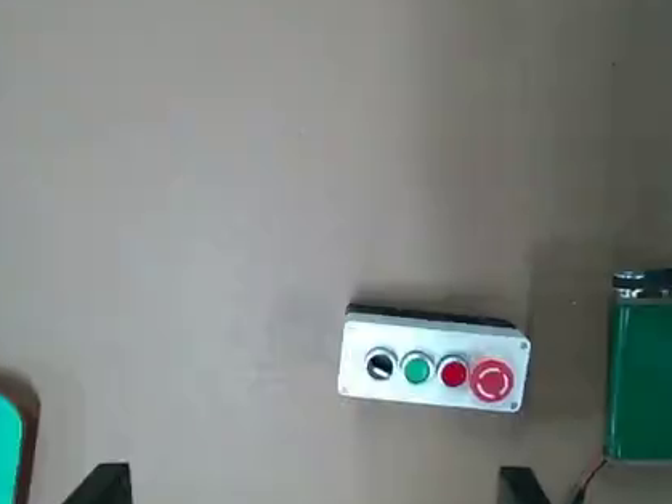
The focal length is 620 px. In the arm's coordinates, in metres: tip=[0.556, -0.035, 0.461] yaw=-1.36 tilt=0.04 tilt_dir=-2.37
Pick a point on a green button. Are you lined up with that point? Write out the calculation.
Green button: pixel (416, 369)
Going straight down, the gripper lands at: (341, 248)
Gap right in the image ~ 0.067 m
Gap up in the image ~ -0.100 m
Image right, in the arm's axes = (cos(yaw), sin(yaw)) = (cos(-1.36), sin(-1.36)) = (0.209, -0.978)
Image up, in the arm's axes = (-sin(yaw), cos(yaw)) = (0.978, 0.209)
Move = gap right * image right + gap up * image up = 0.067 * (0.209, -0.978) + (-0.100) * (0.978, 0.209) = (-0.084, -0.086) m
New position = tip + move = (0.556, -0.035) + (-0.084, -0.086) = (0.472, -0.121) m
Length of the move = sqrt((-0.084)**2 + (-0.086)**2) = 0.120 m
Lined up (within 0.02 m)? 0.120 >= 0.02, so no
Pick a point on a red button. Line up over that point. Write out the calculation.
Red button: pixel (489, 378)
Going straight down, the gripper lands at: (341, 248)
Gap right in the image ~ 0.132 m
Gap up in the image ~ -0.106 m
Image right, in the arm's axes = (cos(yaw), sin(yaw)) = (cos(-1.36), sin(-1.36)) = (0.209, -0.978)
Image up, in the arm's axes = (-sin(yaw), cos(yaw)) = (0.978, 0.209)
Move = gap right * image right + gap up * image up = 0.132 * (0.209, -0.978) + (-0.106) * (0.978, 0.209) = (-0.076, -0.151) m
New position = tip + move = (0.556, -0.035) + (-0.076, -0.151) = (0.480, -0.186) m
Length of the move = sqrt((-0.076)**2 + (-0.151)**2) = 0.169 m
Lined up before moving (within 0.02 m)? 0.169 >= 0.02, so no
